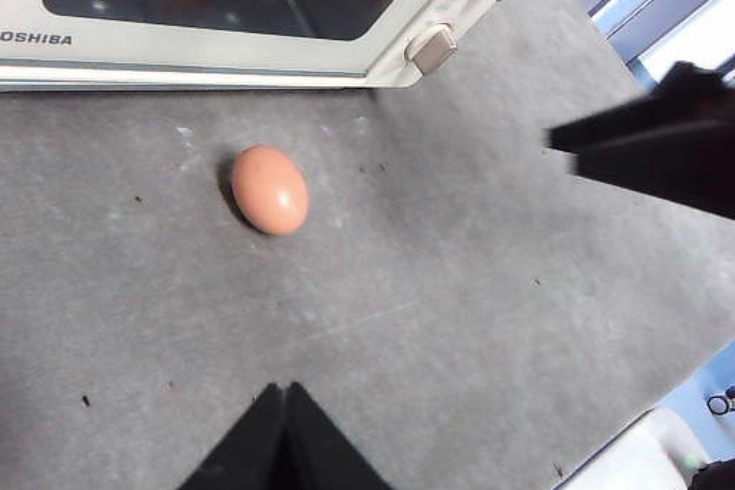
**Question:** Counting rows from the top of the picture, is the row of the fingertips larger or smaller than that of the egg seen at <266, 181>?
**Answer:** larger

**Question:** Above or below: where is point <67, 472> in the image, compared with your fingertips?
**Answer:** below

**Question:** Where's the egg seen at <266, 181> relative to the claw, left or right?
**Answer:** left

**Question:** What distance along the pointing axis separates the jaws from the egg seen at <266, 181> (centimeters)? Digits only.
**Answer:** 27.7

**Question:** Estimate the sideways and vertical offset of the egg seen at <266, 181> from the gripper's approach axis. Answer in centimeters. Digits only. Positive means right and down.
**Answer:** (-1.2, 3.2)

